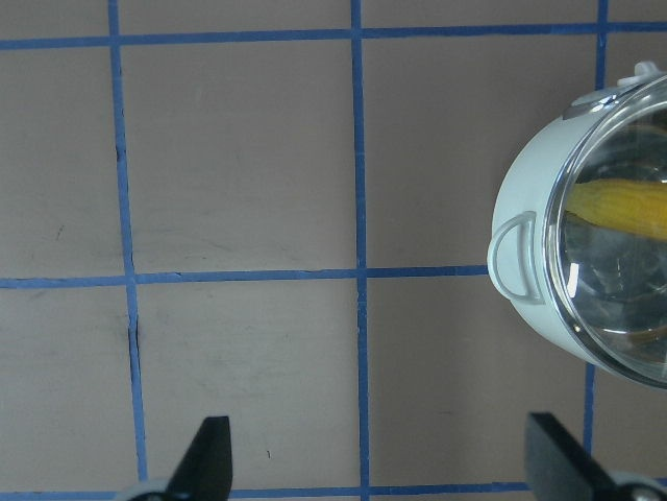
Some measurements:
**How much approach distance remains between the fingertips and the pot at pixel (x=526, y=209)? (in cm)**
about 23.6cm

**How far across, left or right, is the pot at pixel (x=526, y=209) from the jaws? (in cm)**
right: 14.1cm

